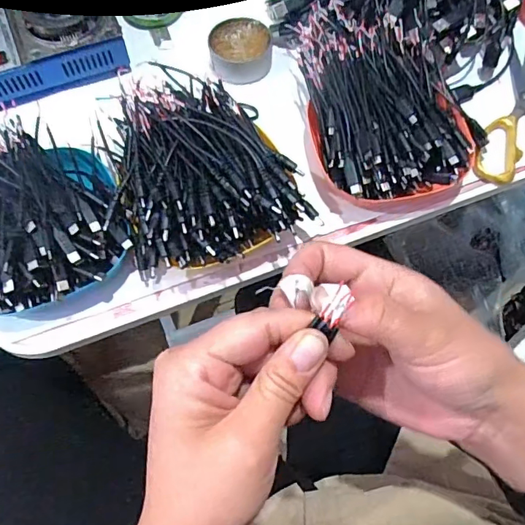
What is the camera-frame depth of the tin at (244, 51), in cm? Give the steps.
Opposite edges: (240, 17), (240, 85)
Actual span across the view ≈ 6.9 cm
Apparent span = 85 − 17 = 68 px
Focal length ≈ 490 px
Depth = focal length × actual span ÷ apparent span = 490 × 6.9 ÷ 68 = 49.7 cm
